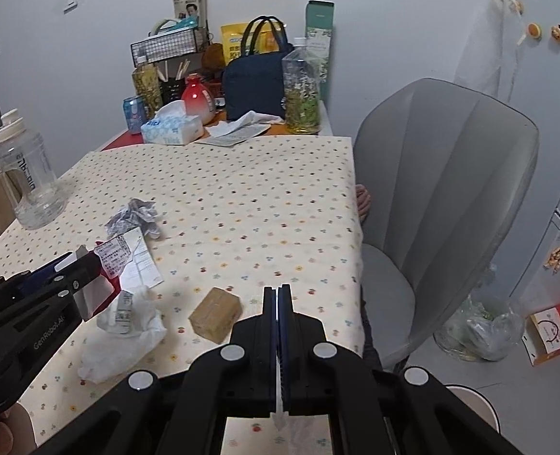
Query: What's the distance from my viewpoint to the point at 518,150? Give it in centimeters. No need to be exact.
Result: 36 cm
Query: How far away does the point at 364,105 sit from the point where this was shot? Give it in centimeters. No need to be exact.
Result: 102 cm
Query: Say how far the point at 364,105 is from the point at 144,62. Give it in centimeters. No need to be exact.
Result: 80 cm
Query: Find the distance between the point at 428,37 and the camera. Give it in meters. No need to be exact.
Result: 0.81 m
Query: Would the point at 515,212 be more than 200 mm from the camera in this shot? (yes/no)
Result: yes
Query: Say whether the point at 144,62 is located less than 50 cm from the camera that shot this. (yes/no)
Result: no
